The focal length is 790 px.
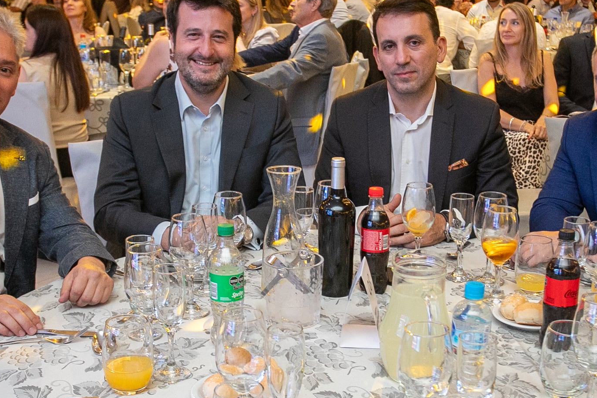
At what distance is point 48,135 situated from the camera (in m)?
3.88

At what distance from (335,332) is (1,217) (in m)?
1.26

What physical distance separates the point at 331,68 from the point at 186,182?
3.30 meters

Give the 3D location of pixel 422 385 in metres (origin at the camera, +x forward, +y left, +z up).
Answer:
(1.37, -0.22, -0.33)

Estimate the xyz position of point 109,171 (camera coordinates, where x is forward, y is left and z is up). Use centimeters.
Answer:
(289, 67, 10)

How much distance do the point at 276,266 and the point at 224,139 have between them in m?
1.20

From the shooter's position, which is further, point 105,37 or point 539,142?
point 105,37

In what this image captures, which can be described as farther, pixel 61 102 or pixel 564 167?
pixel 61 102

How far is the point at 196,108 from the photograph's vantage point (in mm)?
2999

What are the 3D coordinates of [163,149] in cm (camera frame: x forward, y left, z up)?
(292, 48, 17)

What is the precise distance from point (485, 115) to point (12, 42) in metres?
1.64

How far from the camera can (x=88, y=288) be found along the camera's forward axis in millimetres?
1946

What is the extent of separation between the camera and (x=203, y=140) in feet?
10.0

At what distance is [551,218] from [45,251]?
1.64 meters

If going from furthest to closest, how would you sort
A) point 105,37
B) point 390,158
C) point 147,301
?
point 105,37 → point 390,158 → point 147,301

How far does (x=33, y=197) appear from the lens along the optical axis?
2475mm

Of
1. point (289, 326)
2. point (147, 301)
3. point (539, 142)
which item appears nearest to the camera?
point (289, 326)

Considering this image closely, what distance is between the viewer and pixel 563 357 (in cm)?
142

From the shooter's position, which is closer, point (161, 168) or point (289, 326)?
point (289, 326)

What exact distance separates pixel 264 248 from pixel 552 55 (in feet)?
15.1

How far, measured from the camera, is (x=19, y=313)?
1.80 meters

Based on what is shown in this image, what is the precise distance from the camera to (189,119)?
9.92 ft

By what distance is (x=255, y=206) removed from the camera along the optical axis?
2998mm
